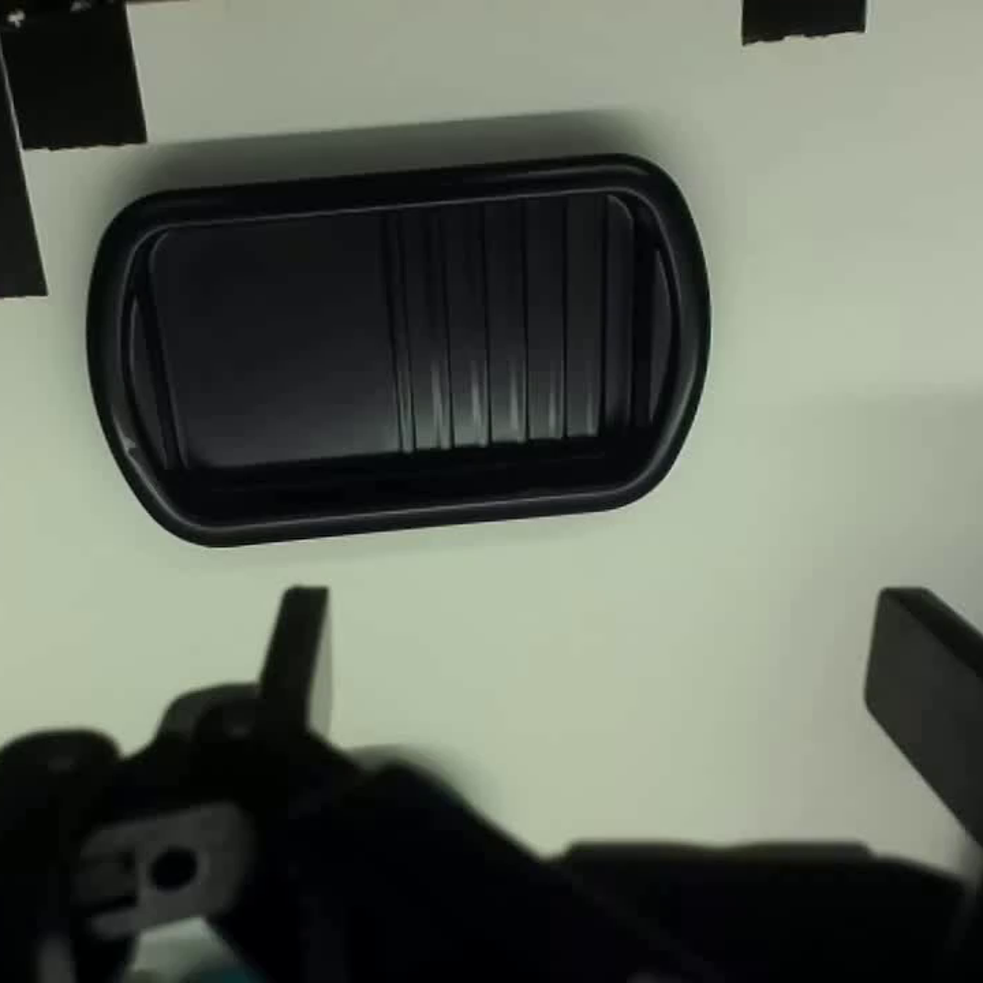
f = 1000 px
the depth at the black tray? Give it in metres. 0.443 m
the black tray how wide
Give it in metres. 0.150 m
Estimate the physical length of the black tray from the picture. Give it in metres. 0.258 m
